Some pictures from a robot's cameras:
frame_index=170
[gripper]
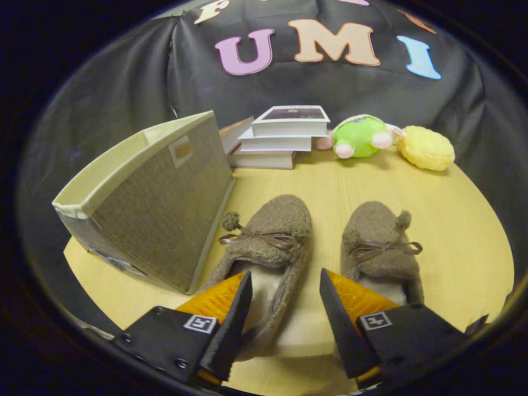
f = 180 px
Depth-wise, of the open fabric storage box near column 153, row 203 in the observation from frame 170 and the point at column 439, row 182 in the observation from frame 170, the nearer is the open fabric storage box near column 153, row 203 in the observation from frame 170.
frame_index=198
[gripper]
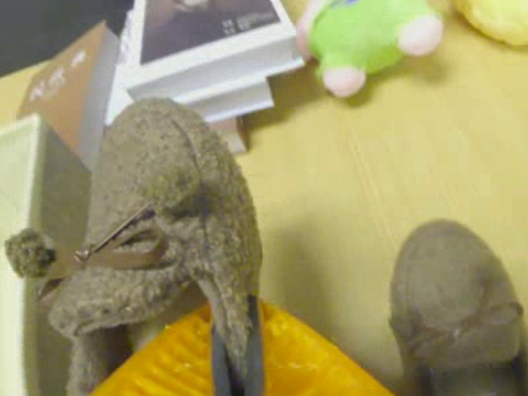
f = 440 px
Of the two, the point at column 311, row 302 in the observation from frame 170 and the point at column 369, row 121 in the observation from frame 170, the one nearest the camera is the point at column 311, row 302 in the observation from frame 170.
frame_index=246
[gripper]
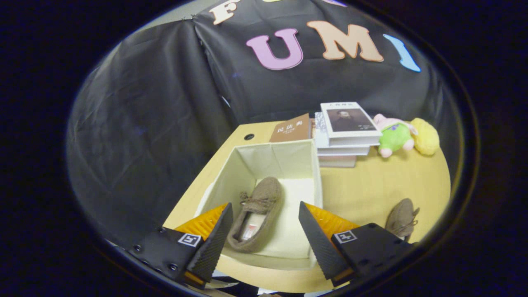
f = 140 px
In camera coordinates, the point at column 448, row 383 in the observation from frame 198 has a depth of 0.221 m.
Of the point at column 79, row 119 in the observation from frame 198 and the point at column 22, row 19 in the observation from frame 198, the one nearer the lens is the point at column 79, row 119 in the observation from frame 198.
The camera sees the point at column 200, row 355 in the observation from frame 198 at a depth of 0.116 m.
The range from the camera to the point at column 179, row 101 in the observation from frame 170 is 0.813 m.
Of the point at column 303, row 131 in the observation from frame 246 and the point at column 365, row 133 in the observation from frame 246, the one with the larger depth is the point at column 303, row 131 in the observation from frame 246.
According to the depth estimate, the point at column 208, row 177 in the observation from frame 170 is 0.274 m from the camera.
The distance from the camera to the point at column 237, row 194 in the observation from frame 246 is 0.329 m.
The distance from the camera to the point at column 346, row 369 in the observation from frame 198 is 0.105 m.
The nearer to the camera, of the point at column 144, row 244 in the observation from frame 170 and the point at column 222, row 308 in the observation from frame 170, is the point at column 222, row 308 in the observation from frame 170.
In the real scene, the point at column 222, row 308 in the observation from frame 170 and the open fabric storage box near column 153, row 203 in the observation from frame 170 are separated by 0.131 m, point to point.
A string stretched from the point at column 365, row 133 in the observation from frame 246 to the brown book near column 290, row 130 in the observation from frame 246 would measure 0.296 m.
